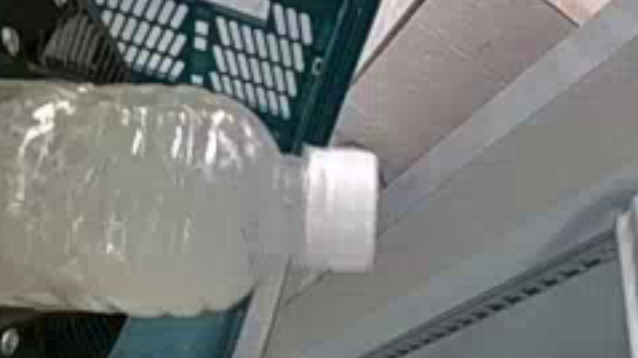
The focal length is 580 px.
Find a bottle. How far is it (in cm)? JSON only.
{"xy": [38, 196], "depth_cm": 14.2}
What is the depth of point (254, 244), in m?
0.149
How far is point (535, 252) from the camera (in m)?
0.314
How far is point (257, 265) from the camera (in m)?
0.151
